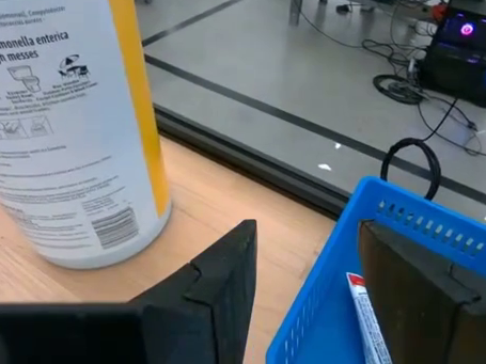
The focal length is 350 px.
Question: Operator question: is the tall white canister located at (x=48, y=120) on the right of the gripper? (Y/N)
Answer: N

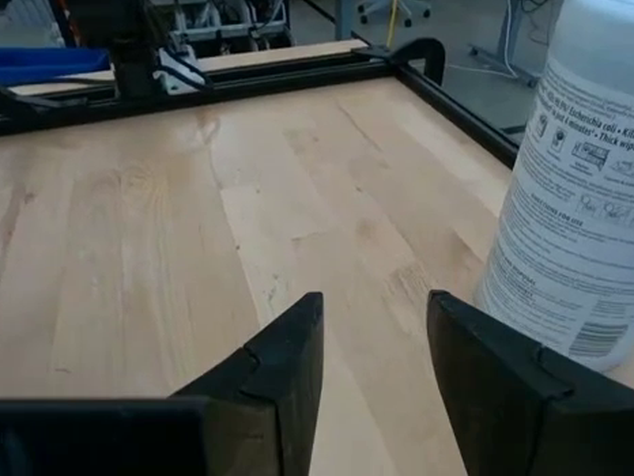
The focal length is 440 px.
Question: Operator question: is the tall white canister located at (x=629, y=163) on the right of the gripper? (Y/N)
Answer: Y

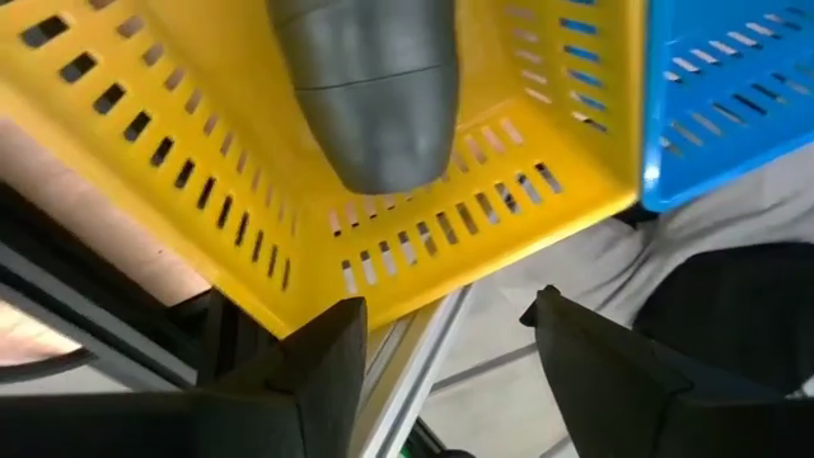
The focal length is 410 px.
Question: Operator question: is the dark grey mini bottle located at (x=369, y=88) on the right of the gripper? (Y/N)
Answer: N

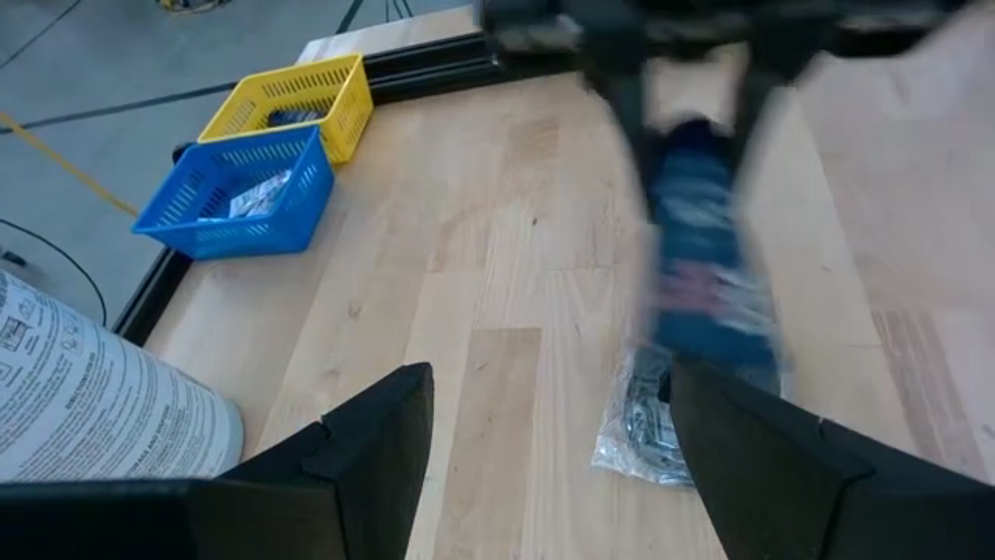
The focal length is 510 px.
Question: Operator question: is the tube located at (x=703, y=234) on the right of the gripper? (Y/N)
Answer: Y

